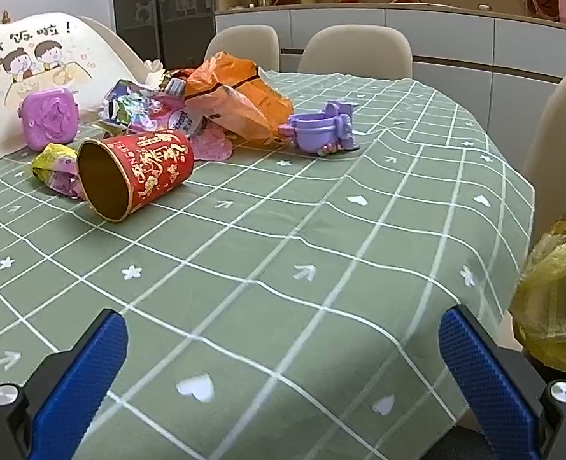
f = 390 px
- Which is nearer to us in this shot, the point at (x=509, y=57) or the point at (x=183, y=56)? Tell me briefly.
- Should be the point at (x=509, y=57).
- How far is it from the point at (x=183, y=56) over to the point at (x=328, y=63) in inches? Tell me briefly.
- Roughly 40.9 inches.
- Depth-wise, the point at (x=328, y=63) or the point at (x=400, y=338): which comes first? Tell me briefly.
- Pretty sure it's the point at (x=400, y=338).
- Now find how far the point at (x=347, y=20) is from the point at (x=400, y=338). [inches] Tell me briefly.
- Straight line: 57.9 inches.
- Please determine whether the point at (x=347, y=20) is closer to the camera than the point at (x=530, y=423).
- No
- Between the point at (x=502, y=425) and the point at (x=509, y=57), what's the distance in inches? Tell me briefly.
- Roughly 56.2 inches in a straight line.
